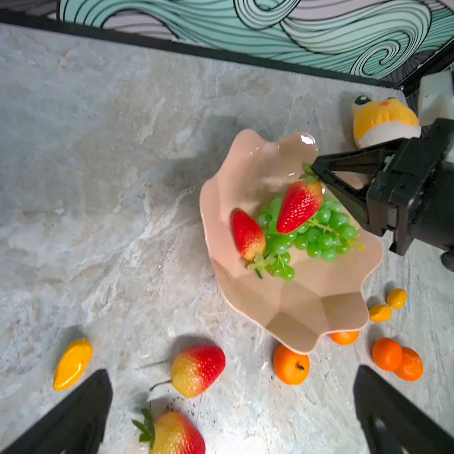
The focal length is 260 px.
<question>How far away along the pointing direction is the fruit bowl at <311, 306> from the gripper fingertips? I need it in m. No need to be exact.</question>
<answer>about 0.18 metres</answer>
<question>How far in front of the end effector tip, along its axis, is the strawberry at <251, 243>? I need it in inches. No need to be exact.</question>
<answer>about 8 inches</answer>
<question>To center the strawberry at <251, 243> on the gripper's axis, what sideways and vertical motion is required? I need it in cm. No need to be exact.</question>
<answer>2 centimetres right, then 6 centimetres down</answer>
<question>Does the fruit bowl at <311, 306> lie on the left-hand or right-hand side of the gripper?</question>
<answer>right</answer>
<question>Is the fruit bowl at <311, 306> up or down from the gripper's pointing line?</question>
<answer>down</answer>
